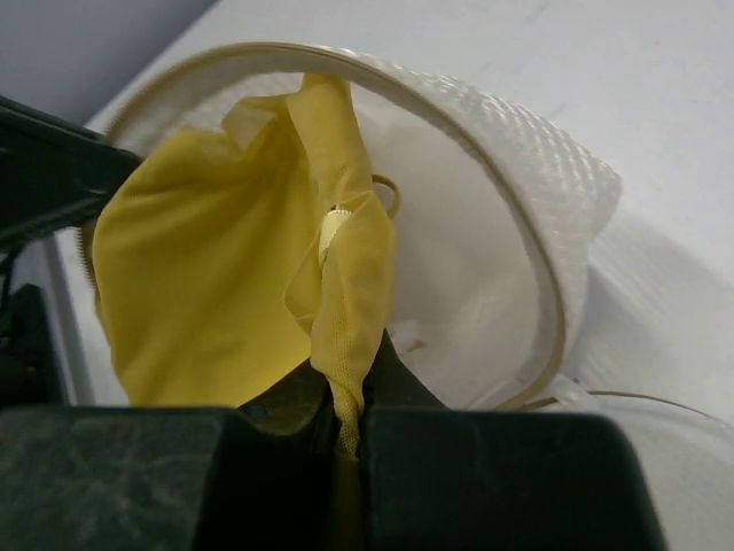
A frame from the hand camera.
Give the depth of the spot at <317, 183> relative to the camera. Answer in cm.
11.1

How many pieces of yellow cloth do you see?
Just one

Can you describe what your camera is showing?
My dark gripper jaws are pinching a piece of yellow fabric over an open, whitish textured container or bag with a tan rim, resting on a white surface.

camera to the point at <207, 288> distance pls
Answer in cm.
15.5

